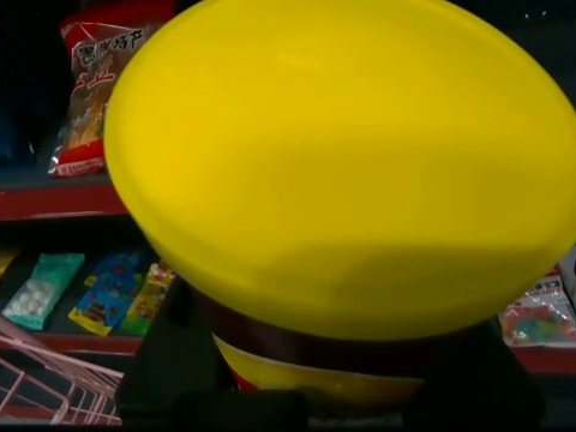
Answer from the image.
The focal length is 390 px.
1. Which is nearest the camera out of pixel 79,189 and pixel 509,28? Answer in a sentence.
In the comparison between pixel 79,189 and pixel 509,28, the closer to the camera is pixel 79,189.
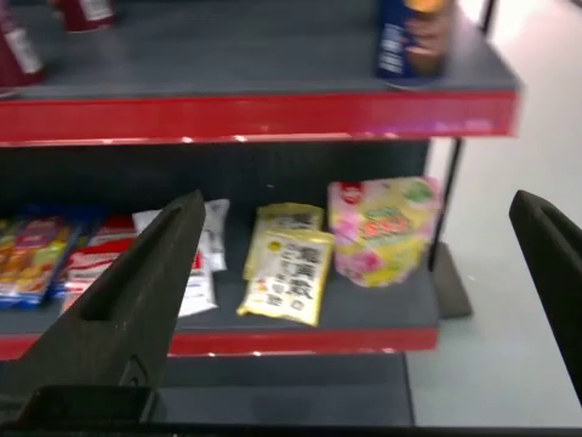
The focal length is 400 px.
2. Which is nearest the camera out of pixel 466,109 and pixel 542,106? Answer in a sentence.
In the comparison between pixel 466,109 and pixel 542,106, the closer to the camera is pixel 466,109.
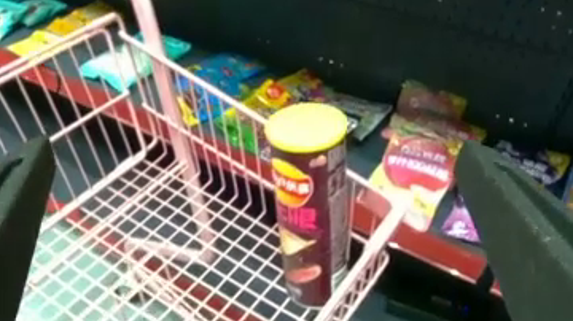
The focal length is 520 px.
3. Which is nearest the camera out of pixel 373,78 and the maroon yellow-lidded chip can seen at 311,204? Answer in a sentence.
In the comparison between pixel 373,78 and the maroon yellow-lidded chip can seen at 311,204, the closer to the camera is the maroon yellow-lidded chip can seen at 311,204.
